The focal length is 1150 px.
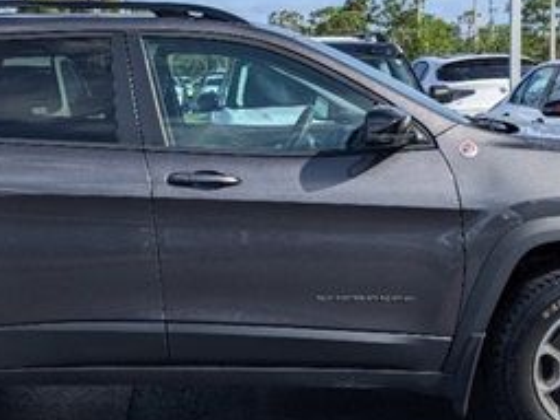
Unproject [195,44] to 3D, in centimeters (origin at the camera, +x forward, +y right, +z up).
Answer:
(448, -33, 65)

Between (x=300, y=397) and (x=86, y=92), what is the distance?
1.86 meters

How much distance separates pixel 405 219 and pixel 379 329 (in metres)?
0.42

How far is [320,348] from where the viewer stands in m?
4.34

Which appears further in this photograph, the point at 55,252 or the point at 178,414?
the point at 178,414

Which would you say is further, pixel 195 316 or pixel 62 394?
pixel 62 394

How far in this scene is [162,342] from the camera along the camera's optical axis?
433 centimetres

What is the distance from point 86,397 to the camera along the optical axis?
17.9 feet

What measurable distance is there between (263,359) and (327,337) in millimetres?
253

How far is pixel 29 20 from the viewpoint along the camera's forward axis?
4.49 metres

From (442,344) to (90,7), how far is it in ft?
6.39

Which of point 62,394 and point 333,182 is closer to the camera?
point 333,182

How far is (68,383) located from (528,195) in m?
1.87

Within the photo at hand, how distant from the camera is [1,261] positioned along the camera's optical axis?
4.26 m

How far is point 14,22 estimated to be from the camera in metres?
4.51

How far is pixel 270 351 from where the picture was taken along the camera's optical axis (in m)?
4.34

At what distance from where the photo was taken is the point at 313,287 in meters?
4.30

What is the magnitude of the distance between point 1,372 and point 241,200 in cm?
114

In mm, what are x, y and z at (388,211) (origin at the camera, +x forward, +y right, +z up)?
(4278, 396, -3)

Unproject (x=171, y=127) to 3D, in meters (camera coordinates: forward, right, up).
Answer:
(4.37, -0.41, 0.31)

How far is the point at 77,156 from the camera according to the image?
4299 millimetres
